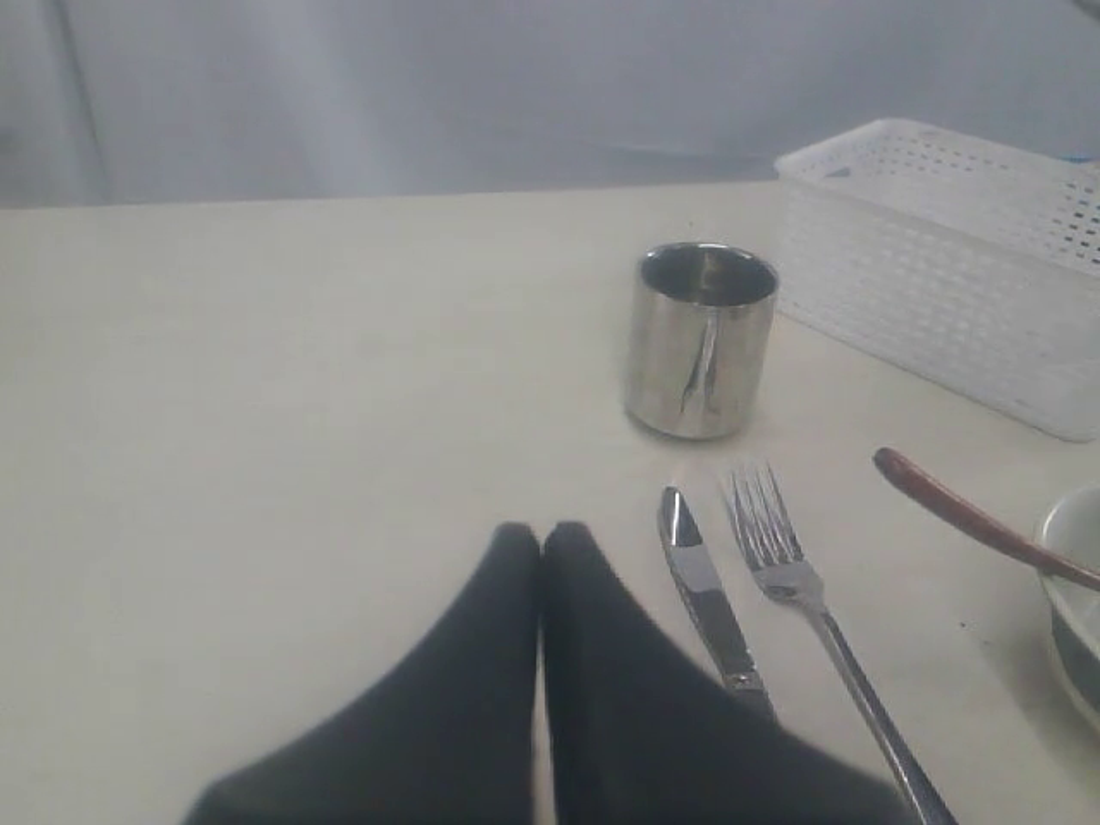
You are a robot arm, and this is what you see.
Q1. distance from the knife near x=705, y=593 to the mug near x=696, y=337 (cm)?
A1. 11.8

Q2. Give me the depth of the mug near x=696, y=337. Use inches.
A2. 15.5

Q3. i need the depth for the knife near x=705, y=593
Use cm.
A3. 34.2

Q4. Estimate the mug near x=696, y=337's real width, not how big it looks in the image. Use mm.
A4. 65

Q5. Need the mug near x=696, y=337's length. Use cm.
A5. 10.5

